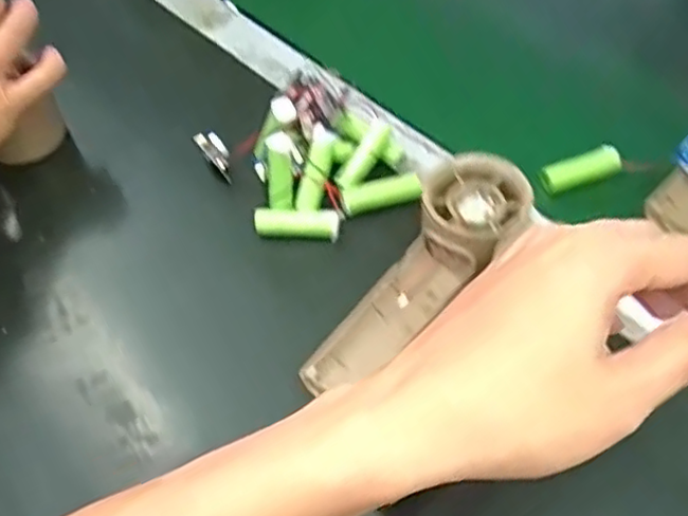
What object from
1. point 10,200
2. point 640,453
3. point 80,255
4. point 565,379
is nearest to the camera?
point 565,379

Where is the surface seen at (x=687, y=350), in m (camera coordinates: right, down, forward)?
(0.107, 0.029, 0.225)

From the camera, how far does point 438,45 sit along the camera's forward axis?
41.45 inches

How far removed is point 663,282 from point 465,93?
0.934 m

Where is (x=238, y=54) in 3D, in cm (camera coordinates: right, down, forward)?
(-8.3, -16.1, 57.2)

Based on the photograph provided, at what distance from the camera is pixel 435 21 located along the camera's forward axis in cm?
102.1

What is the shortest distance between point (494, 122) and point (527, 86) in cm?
7.7

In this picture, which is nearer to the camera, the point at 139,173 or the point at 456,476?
the point at 456,476

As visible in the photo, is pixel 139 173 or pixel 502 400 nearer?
pixel 502 400

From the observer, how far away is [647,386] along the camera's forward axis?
0.216m

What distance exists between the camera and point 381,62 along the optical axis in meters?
1.019

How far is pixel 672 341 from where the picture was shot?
22.9 cm

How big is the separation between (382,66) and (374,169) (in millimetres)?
604

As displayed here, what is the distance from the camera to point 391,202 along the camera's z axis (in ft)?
1.468

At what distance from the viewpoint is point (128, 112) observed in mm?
652

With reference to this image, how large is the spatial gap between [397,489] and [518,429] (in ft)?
0.131

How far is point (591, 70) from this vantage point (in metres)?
1.189

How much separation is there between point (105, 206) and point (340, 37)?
51.5 centimetres

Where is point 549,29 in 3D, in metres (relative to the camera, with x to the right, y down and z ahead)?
(0.321, -0.357, 1.126)

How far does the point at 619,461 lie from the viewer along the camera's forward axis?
34.5 centimetres

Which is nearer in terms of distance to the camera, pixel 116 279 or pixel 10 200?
pixel 10 200

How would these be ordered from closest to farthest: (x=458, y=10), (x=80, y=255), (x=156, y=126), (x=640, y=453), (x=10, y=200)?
(x=640, y=453) < (x=10, y=200) < (x=156, y=126) < (x=80, y=255) < (x=458, y=10)

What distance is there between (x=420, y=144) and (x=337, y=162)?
7.6 cm
